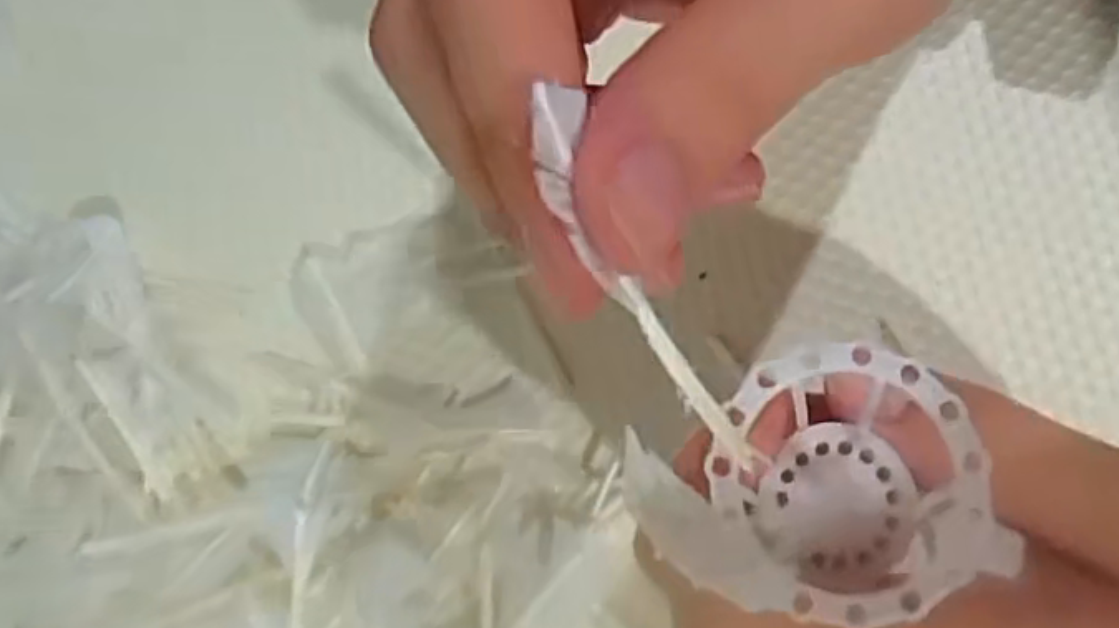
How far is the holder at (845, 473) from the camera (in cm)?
15.9
